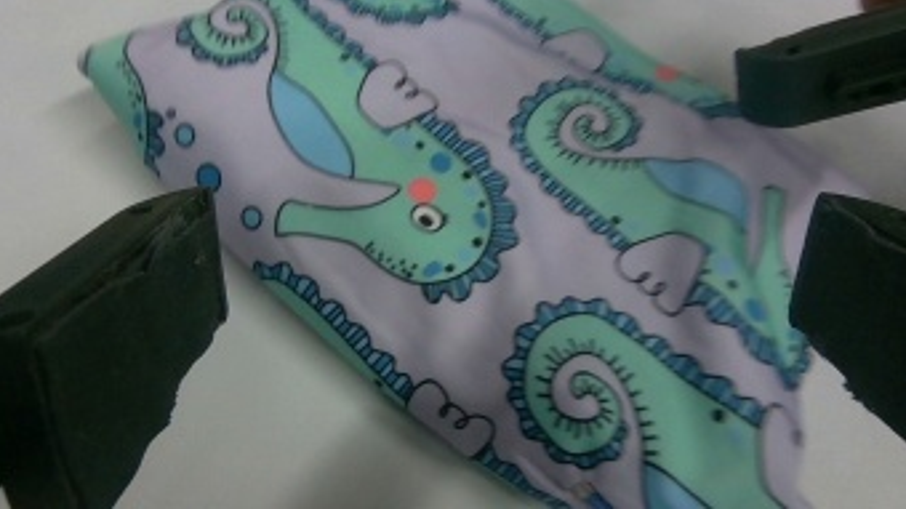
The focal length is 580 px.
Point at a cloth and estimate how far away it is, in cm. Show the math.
Location: (488, 201)
Edge pixels: (191, 17), (797, 404)
Apparent size = sqrt((797 - 191)^2 + (404 - 17)^2) = 719 px
Actual size ≈ 18.9 cm
Distance = focal length * actual size / apparent size = 580 * 18.9 / 719 = 15.2 cm
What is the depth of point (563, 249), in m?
0.16
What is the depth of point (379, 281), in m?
0.15
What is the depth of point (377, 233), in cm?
15.2
